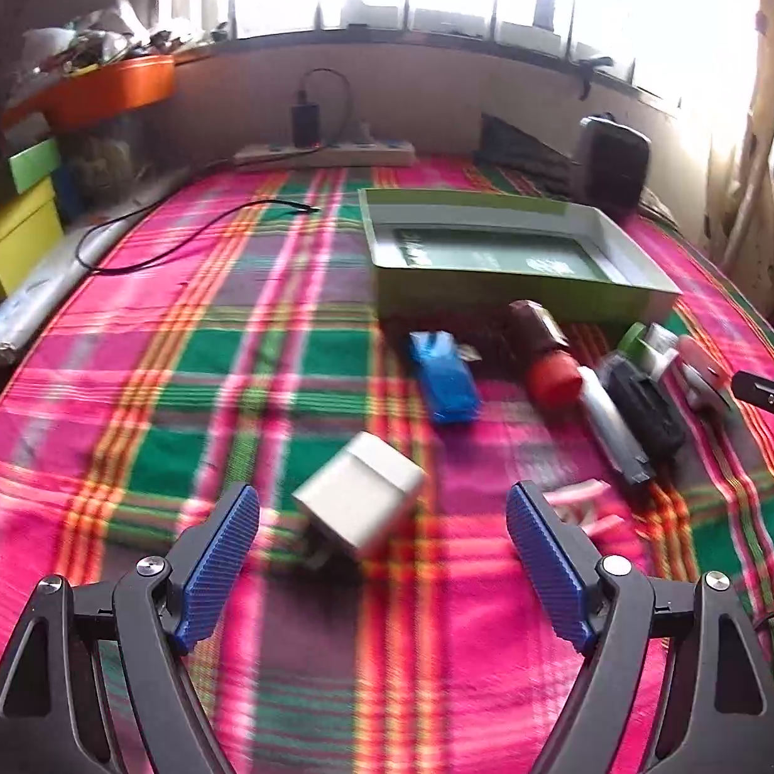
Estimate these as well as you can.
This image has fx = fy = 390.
Q: Width across the white plug adapter, please.
A: 0.042 m
Q: Compare the depth of the blue USB stick and the pink clip; which is closer to the camera?
A: The pink clip
